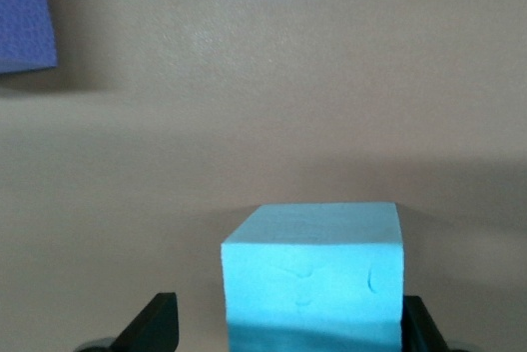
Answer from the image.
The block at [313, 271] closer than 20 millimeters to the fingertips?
no
